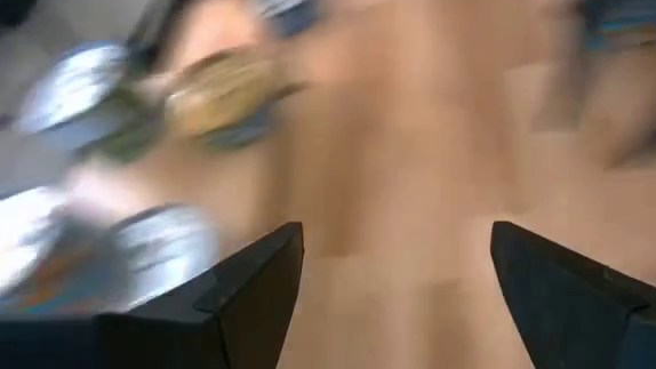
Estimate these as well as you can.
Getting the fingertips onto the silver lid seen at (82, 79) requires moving 0.240 metres left, 0.028 metres up and 0.205 metres forward.
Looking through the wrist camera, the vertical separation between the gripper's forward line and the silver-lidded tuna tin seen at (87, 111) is 0.007 metres up.
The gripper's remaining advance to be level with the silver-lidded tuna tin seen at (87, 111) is 0.183 metres.
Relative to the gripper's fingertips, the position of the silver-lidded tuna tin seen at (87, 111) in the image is higher.
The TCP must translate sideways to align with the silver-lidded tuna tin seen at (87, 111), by 0.226 metres left.
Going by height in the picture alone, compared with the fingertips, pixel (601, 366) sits lower.
